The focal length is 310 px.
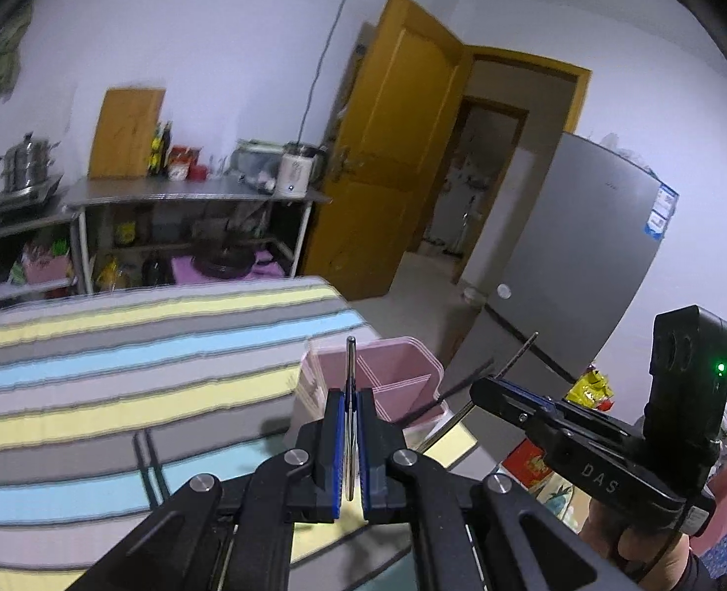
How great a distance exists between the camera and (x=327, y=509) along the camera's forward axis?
6.3 cm

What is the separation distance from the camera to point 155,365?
353mm

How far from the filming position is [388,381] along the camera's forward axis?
370 mm

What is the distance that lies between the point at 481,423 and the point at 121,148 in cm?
208.5

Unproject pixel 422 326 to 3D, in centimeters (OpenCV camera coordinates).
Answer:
(43.1, 22.3, 217.0)

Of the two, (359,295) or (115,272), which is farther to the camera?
(359,295)

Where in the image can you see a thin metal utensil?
(350, 368)

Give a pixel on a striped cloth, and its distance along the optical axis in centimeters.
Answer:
(123, 363), 33.0 centimeters

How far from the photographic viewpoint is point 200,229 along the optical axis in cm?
137.6

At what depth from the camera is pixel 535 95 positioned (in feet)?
6.985

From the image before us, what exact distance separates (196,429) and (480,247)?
309.8cm

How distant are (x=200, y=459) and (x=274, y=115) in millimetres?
1670

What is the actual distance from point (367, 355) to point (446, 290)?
2.710m

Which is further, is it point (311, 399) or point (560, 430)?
point (311, 399)

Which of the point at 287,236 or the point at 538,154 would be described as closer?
the point at 287,236

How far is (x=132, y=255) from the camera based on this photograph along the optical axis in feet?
4.018

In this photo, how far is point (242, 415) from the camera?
34.5 centimetres

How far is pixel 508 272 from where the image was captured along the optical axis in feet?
3.535

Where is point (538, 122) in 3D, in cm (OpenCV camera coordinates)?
(166.9, -167.4, 220.0)
